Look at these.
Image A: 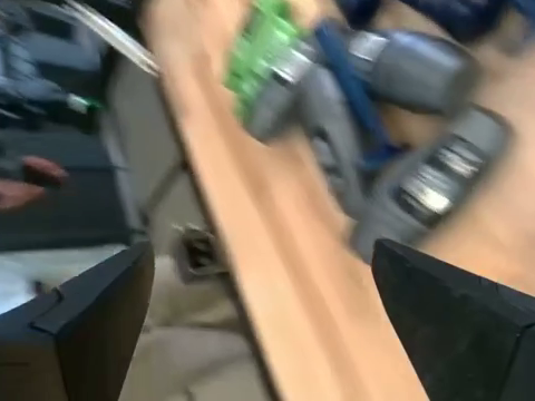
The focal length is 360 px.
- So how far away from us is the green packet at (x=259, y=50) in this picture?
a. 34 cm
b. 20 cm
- a
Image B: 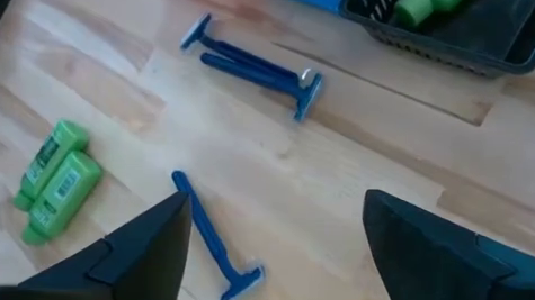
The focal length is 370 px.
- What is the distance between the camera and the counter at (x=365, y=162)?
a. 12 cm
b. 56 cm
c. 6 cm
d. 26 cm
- d
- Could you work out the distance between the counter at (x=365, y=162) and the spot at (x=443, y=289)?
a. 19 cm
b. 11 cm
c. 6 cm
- a
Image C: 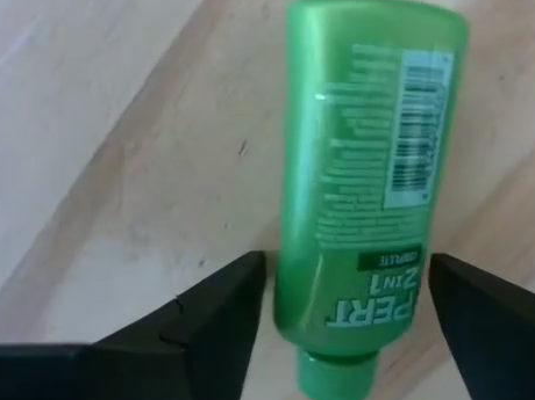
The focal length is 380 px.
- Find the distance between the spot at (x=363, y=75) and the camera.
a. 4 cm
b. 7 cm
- b
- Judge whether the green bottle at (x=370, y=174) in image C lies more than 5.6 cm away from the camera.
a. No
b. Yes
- b
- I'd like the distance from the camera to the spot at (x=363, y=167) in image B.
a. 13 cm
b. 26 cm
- b
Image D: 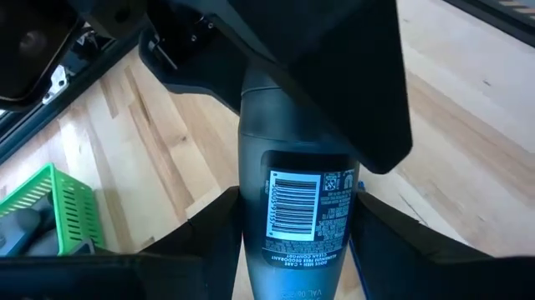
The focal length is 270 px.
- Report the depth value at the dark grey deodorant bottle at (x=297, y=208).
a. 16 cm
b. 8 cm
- b
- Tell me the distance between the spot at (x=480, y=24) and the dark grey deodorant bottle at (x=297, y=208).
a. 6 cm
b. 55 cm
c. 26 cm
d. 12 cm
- c
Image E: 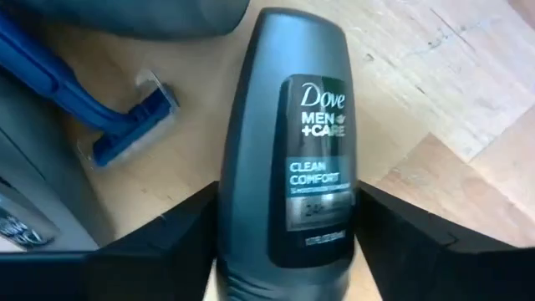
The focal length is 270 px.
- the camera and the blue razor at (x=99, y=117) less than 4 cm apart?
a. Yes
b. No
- b
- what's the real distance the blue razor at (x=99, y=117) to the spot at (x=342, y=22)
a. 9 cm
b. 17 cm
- a
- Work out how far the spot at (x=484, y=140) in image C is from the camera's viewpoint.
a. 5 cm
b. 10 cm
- b
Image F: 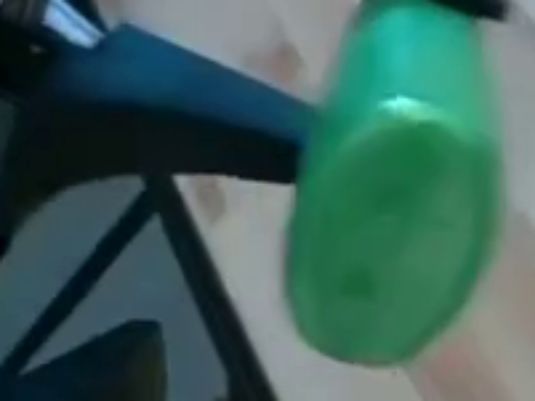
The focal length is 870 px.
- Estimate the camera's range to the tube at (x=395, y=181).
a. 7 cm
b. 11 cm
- b
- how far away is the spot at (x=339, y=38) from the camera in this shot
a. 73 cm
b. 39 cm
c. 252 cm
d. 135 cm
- b
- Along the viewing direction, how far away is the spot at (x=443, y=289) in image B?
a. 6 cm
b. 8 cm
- b
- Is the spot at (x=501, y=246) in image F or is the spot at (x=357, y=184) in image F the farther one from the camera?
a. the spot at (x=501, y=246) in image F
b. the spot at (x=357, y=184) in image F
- a
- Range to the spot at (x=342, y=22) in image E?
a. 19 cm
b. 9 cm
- b
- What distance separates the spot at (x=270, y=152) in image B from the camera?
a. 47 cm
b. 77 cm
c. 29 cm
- c
